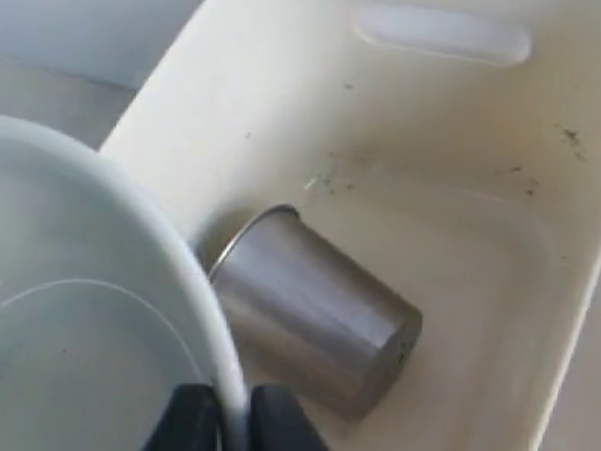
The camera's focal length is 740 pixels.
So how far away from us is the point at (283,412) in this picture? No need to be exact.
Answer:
0.10 meters.
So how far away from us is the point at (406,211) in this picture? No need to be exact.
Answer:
0.40 meters.
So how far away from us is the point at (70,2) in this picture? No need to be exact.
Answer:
0.43 meters.
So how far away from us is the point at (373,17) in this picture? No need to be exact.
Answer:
0.34 meters.
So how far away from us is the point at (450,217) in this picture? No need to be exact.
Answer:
0.39 meters.
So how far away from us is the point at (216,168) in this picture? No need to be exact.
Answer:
0.35 meters.
